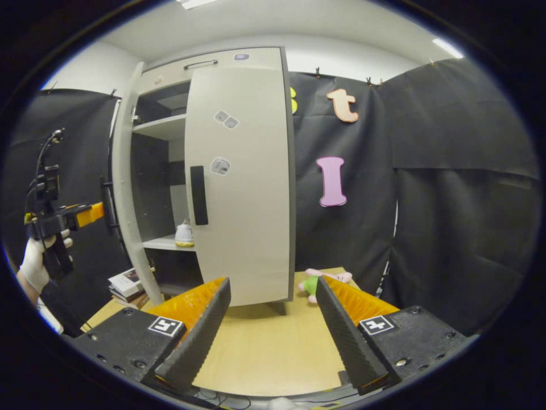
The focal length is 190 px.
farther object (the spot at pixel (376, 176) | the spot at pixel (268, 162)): spot at pixel (376, 176)
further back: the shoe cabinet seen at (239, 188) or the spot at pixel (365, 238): spot at pixel (365, 238)
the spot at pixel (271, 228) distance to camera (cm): 46
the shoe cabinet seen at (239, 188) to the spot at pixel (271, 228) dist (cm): 14
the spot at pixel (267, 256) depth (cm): 47
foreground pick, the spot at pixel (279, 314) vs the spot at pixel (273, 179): spot at pixel (273, 179)
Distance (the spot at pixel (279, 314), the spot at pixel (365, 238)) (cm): 77
